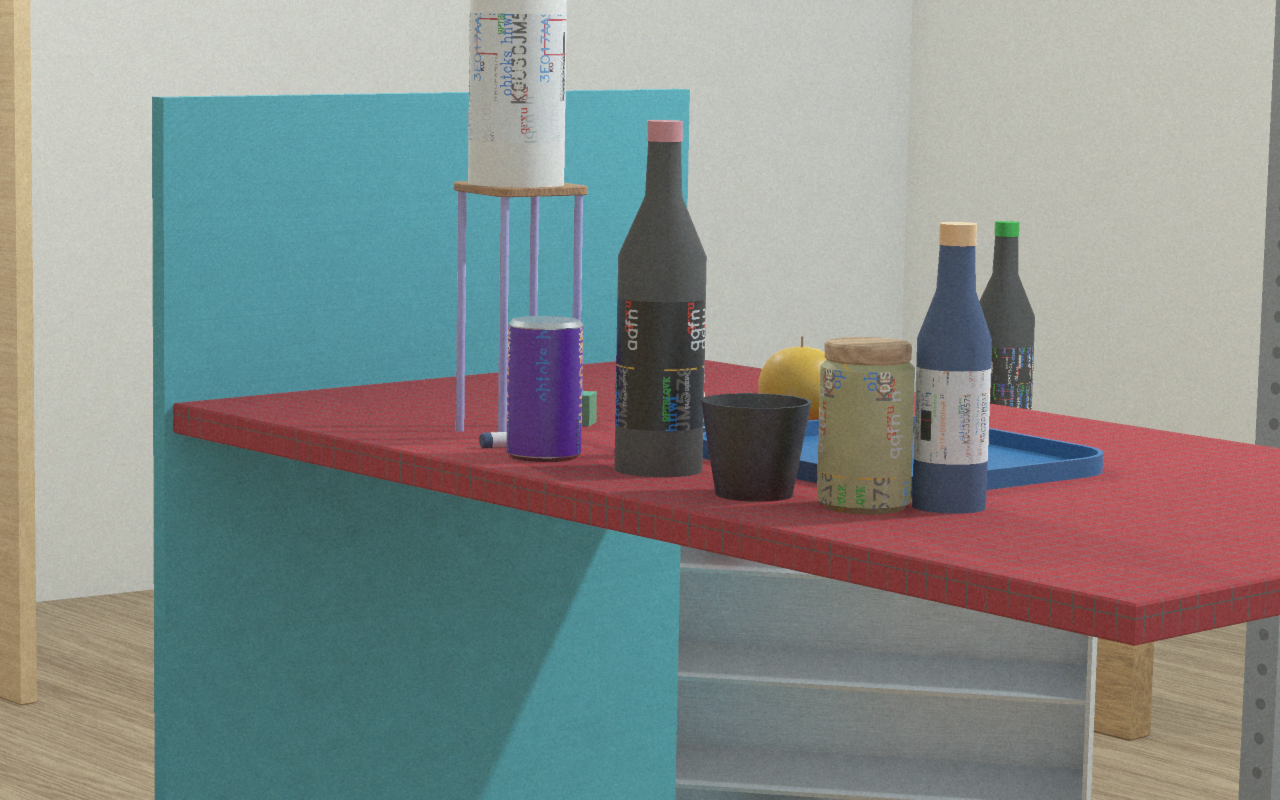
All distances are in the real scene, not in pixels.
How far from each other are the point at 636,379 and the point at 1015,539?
40.4 cm

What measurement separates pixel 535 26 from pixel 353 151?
0.422 metres

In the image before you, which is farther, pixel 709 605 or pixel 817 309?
pixel 817 309

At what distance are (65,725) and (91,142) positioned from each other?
143.5 cm

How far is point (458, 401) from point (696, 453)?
0.310 m

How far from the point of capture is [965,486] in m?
2.432

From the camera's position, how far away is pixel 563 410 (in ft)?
8.685

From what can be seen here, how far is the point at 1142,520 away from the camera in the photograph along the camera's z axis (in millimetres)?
2419

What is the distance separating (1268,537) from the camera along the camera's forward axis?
2.355 metres

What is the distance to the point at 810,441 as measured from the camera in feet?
9.118

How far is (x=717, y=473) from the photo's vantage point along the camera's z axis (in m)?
2.484

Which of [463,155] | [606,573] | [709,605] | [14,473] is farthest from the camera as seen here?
[14,473]

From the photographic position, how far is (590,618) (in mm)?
3374

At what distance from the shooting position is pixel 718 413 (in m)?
2.463

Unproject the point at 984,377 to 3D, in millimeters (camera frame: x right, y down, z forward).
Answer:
(276, -18, 2429)

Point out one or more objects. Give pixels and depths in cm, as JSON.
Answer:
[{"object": "cup", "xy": [755, 444], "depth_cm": 245.8}, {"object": "can", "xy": [544, 388], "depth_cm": 264.0}]

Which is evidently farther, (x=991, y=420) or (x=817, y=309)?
(x=817, y=309)

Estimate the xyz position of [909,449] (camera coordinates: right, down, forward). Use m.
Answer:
(0.216, 0.040, 2.431)
